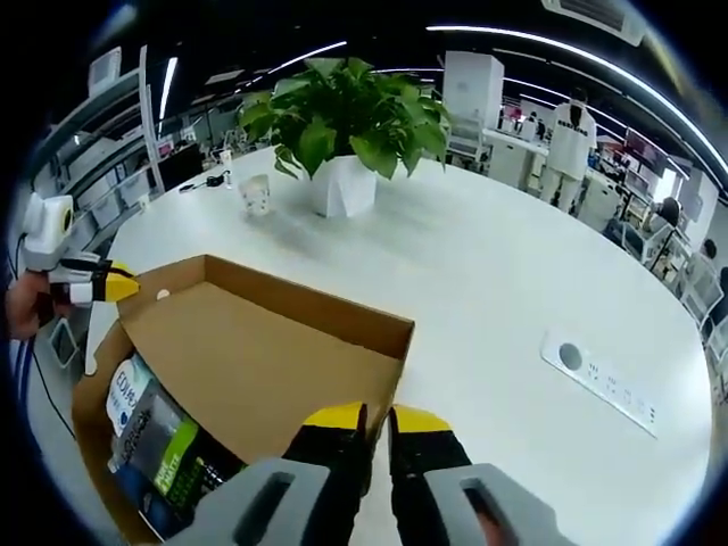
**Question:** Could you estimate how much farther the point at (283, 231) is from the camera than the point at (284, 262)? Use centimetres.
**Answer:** Approximately 6.6 centimeters

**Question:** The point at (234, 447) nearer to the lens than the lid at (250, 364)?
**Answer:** Yes

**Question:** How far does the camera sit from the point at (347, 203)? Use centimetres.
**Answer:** Approximately 42.3 centimeters

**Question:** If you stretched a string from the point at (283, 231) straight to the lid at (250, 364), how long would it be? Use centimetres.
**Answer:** Approximately 31.3 centimeters

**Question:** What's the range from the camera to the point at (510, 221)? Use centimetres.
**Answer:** Approximately 47.0 centimeters

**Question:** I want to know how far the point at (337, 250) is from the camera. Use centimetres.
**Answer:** Approximately 36.9 centimeters

